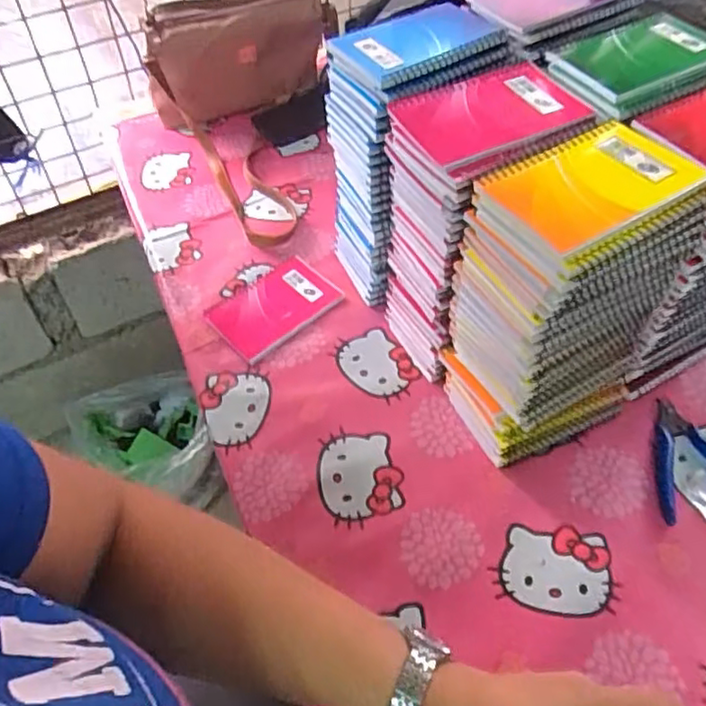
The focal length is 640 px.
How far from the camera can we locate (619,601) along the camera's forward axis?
20.50 inches

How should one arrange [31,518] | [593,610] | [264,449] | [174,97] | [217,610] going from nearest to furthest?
1. [31,518]
2. [217,610]
3. [593,610]
4. [264,449]
5. [174,97]

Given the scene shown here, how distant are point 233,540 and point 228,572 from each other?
0.071 feet

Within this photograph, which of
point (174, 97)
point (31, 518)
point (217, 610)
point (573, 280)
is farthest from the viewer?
point (174, 97)

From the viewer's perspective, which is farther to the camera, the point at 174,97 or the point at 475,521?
the point at 174,97

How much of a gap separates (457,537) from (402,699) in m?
0.20

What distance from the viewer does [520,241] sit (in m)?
0.40

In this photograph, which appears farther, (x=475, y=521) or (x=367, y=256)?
(x=367, y=256)

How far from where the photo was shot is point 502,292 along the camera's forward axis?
17.90 inches

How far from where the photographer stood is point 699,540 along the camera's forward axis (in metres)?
0.55

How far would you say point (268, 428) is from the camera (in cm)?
61.3

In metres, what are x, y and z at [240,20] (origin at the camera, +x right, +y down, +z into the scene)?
(-0.147, -0.437, 0.804)

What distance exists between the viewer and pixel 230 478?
1.914 ft

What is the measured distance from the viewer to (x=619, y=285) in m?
0.44

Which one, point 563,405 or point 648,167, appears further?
point 563,405

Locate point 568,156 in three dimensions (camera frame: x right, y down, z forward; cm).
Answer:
(14.6, -13.5, 43.6)

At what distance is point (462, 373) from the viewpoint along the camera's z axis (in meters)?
0.58

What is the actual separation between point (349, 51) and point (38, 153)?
62.2cm

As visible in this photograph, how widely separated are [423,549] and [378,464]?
0.270 ft

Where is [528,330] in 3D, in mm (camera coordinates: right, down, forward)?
(117, -16, 441)

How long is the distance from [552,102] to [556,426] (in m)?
0.27

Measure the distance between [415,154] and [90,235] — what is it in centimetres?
77.4

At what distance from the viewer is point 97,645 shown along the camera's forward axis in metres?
0.26
